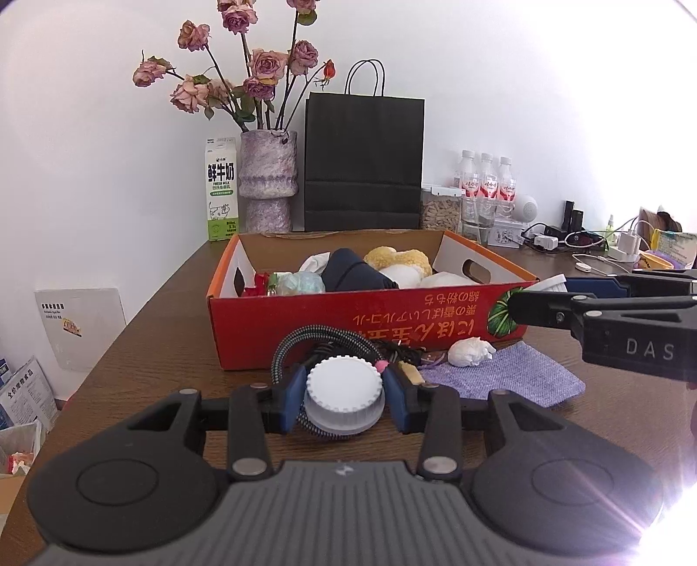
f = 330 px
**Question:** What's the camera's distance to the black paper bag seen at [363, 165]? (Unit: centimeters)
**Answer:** about 65.7 centimeters

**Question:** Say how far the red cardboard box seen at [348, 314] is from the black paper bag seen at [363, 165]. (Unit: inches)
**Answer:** about 19.1 inches

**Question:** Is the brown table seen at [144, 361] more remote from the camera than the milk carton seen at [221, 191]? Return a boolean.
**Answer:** false

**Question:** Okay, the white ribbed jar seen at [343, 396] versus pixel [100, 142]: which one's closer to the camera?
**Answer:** the white ribbed jar seen at [343, 396]

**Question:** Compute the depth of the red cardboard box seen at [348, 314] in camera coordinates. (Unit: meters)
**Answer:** about 0.266 meters

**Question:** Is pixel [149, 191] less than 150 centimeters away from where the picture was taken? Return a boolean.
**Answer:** true

